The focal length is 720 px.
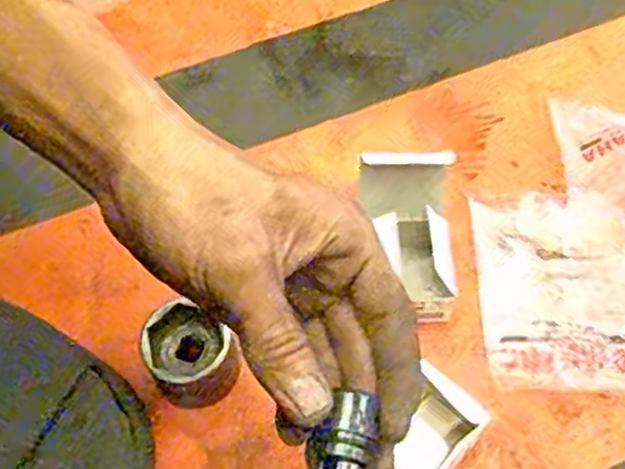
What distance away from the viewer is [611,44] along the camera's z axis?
0.573 meters

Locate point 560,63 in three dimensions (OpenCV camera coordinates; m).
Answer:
(0.196, -0.135, 0.569)

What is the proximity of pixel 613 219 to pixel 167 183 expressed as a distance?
0.353 m

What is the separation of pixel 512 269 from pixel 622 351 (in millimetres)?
83

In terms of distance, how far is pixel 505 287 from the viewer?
0.468 meters

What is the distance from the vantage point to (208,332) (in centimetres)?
42.5

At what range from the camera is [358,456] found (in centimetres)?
23.2

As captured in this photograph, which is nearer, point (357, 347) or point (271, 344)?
point (271, 344)

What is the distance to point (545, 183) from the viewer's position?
511 millimetres

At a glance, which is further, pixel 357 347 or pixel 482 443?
pixel 482 443

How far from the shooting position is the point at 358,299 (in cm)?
26.5

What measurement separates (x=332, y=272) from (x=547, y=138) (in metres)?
0.326

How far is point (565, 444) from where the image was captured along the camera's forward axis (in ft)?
1.358

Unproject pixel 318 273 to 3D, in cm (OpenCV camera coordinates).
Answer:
(0.2, 1.5, 26.4)

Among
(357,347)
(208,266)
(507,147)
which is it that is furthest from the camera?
(507,147)

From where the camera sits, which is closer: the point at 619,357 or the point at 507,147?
the point at 619,357

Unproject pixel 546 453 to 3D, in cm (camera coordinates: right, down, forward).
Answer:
(13.4, 12.6, 41.3)

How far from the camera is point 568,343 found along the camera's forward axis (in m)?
0.444

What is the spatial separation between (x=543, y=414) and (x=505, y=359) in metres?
0.039

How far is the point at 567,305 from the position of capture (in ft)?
1.506

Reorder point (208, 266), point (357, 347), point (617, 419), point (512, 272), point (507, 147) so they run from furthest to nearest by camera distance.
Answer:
point (507, 147), point (512, 272), point (617, 419), point (357, 347), point (208, 266)

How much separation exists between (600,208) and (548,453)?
0.577 ft

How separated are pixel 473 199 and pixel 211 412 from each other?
23.1cm
